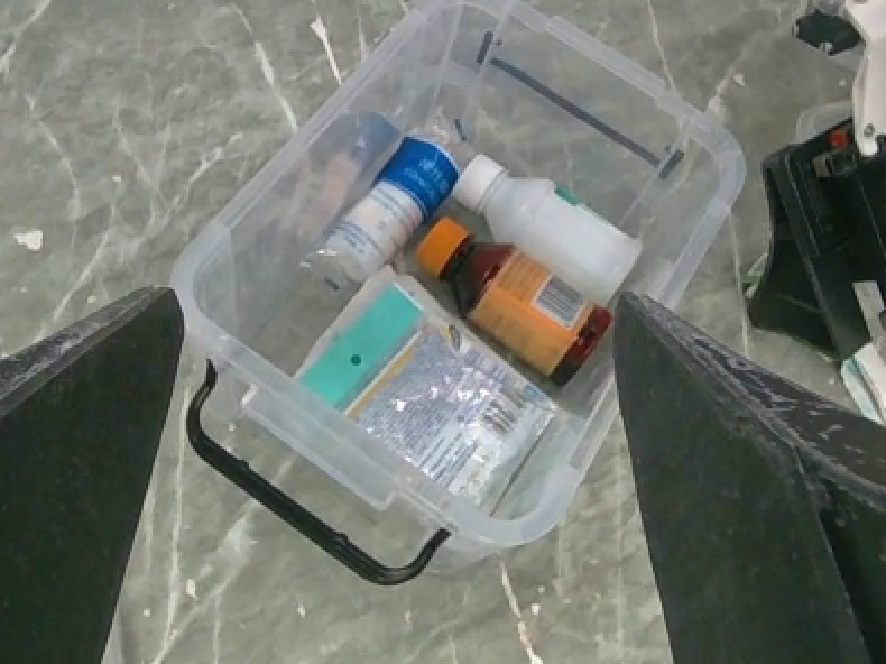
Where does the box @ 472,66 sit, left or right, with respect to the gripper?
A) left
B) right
B
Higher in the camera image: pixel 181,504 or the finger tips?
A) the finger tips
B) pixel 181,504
A
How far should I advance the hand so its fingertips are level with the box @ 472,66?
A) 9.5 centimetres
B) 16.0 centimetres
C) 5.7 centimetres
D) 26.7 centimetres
D
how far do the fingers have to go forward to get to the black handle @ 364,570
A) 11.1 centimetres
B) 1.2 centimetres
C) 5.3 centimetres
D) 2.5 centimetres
D
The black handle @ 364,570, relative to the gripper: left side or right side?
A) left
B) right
A
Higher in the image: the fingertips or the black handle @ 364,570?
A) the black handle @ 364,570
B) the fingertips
B
